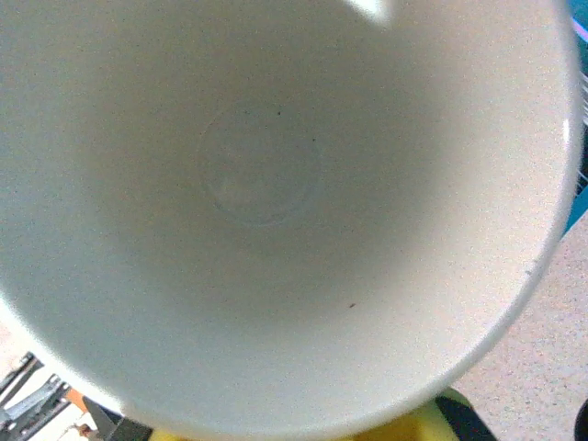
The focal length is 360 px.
- the spot at pixel <528, 424> distance from lens: 436 mm
- the spot at pixel <541, 327> depth (from camera): 528 mm
- the spot at pixel <499, 140> depth value: 69 mm
